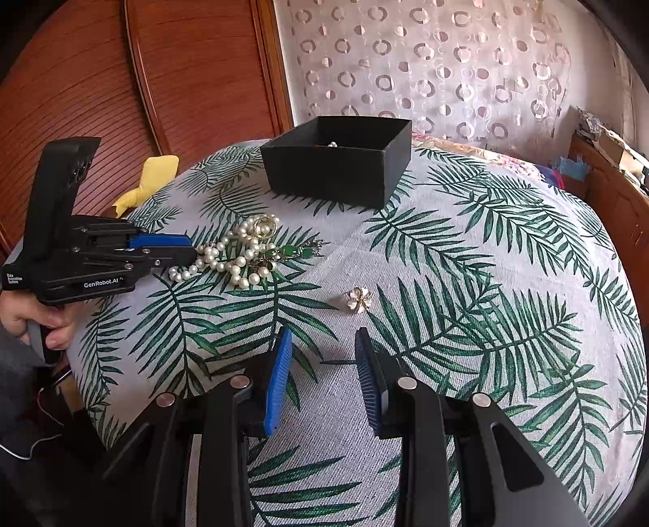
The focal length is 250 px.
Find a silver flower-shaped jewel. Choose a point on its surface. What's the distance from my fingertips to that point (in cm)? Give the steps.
Where the fingertips would meet: pixel (325, 342), depth ≈ 12.9 cm
Silver flower-shaped jewel: pixel (359, 299), depth ≈ 14.5 cm
Forward = object depth - fingertip depth = 14.5 - 12.9 = 1.6 cm
Right of the fingertips ≈ 2.0 cm
Down from the fingertips ≈ -2.1 cm
Straight-line distance = sqrt(forward^2 + right^2 + down^2) = sqrt(1.6^2 + 2.0^2 + (-2.1)^2) = 3.3 cm
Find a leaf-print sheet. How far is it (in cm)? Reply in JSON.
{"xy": [497, 279], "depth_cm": 14.7}
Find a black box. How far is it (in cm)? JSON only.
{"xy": [361, 172], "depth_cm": 19.7}
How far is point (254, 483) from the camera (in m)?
0.086
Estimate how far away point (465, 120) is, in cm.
144.5
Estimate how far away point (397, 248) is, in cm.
18.1
